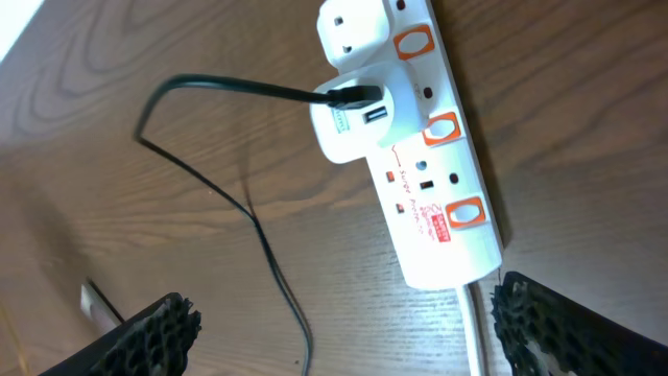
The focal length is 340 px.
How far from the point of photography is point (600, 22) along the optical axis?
0.177m

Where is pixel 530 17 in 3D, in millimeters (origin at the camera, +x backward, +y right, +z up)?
(-191, 114, 96)

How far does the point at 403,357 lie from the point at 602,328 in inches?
10.12

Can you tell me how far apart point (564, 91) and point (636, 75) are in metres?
0.031

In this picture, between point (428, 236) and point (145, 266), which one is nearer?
point (428, 236)

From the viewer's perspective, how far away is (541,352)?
0.233 ft

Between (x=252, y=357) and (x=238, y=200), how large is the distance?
0.193 m

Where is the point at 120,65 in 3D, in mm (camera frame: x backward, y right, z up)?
(-393, -246, 141)

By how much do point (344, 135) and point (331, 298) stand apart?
173mm

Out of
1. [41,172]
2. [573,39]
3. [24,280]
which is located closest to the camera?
[573,39]

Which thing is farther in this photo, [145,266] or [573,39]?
[145,266]

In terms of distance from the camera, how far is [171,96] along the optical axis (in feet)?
1.181

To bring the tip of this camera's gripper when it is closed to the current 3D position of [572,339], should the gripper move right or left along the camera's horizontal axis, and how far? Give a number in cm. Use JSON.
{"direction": "right", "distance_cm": 4.7}

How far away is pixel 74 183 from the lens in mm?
518

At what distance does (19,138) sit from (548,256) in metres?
0.786

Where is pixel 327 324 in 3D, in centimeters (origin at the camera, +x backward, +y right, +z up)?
(-32.2, -0.3, -13.2)

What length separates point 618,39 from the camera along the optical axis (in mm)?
175

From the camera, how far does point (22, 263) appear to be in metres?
0.722

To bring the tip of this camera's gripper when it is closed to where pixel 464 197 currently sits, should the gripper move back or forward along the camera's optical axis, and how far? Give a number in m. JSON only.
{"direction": "forward", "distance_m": 0.113}

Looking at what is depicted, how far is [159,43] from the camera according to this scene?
0.352 meters

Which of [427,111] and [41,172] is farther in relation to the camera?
[41,172]

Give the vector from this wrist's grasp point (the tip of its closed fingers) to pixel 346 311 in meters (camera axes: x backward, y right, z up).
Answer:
(-0.213, 0.014, -0.079)

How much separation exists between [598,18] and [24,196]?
86.1 cm

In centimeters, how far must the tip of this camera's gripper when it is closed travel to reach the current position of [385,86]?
12.7

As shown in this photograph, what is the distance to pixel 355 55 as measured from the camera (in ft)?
0.716

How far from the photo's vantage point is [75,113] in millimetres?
469

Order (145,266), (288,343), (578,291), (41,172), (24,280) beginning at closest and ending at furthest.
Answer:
(578,291), (288,343), (145,266), (41,172), (24,280)
